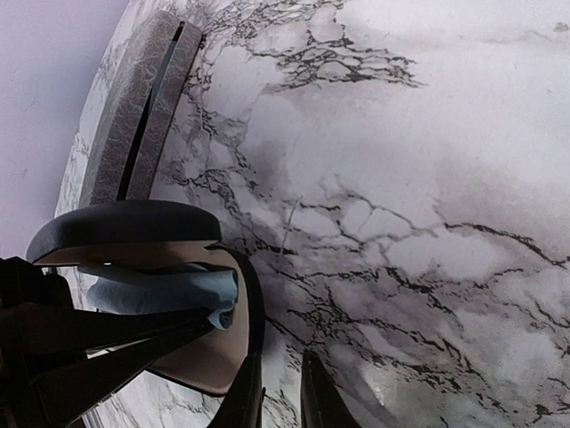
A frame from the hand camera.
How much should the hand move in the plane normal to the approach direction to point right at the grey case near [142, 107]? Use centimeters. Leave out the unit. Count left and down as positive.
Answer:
8.5, -7.1
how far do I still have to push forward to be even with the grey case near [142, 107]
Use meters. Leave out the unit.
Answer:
0.124
